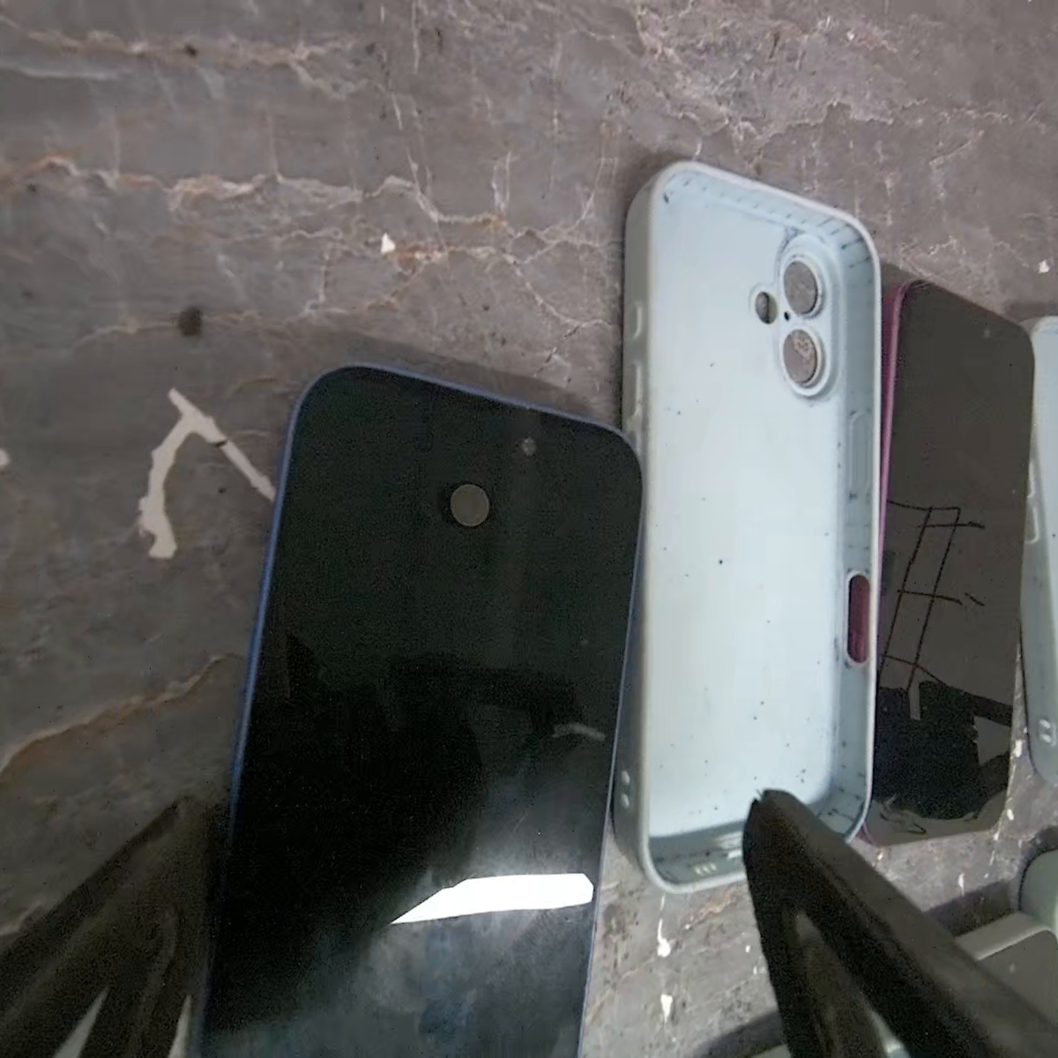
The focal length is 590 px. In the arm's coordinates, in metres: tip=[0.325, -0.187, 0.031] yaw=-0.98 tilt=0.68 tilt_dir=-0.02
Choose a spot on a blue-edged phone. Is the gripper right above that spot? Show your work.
Blue-edged phone: at (434, 659)
Spot straight below the gripper: (443, 808)
Error right in the image ≈ -0.002 m
Error up in the image ≈ 0.026 m
Image right, in the arm's axes = (cos(yaw), sin(yaw)) = (cos(-0.98), sin(-0.98)) = (0.557, -0.830)
Image up, in the arm's axes = (-sin(yaw), cos(yaw)) = (0.830, 0.557)
Move = error right × image right + error up × image up = -0.002 × (0.557, -0.830) + 0.026 × (0.830, 0.557) = (0.020, 0.016) m
Goal = tip + move = (0.325, -0.187) + (0.020, 0.016) = (0.345, -0.171) m
Distance to move = √(0.020² + 0.016²) = 0.026 m
Lined up (within 0.02 m)? 0.026 ≥ 0.02, so no
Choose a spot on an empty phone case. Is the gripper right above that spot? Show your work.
Empty phone case: at (747, 549)
Spot straight below the gripper: (443, 808)
Error right in the image ≈ 0.083 m
Error up in the image ≈ 0.044 m
Image right, in the arm's axes = (cos(yaw), sin(yaw)) = (cos(-0.98), sin(-0.98)) = (0.557, -0.830)
Image up, in the arm's axes = (-sin(yaw), cos(yaw)) = (0.830, 0.557)
Move = error right × image right + error up × image up = 0.083 × (0.557, -0.830) + 0.044 × (0.830, 0.557) = (0.083, -0.044) m
Goal = tip + move = (0.325, -0.187) + (0.083, -0.044) = (0.408, -0.231) m
Distance to move = √(0.083² + (-0.044)²) = 0.094 m
Lined up (within 0.02 m)? 0.094 ≥ 0.02, so no
